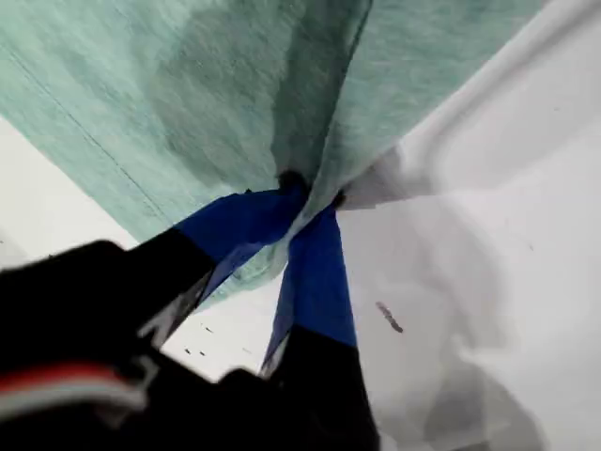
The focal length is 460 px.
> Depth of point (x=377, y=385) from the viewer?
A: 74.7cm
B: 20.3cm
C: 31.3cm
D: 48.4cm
B
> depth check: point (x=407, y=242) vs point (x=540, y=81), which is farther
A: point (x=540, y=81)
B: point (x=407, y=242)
B
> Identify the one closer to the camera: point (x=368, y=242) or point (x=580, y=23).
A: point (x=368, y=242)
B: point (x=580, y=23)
B
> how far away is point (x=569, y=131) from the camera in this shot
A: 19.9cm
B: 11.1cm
B
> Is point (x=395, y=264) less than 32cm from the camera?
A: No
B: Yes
B
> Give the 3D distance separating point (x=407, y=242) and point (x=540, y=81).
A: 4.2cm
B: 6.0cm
B
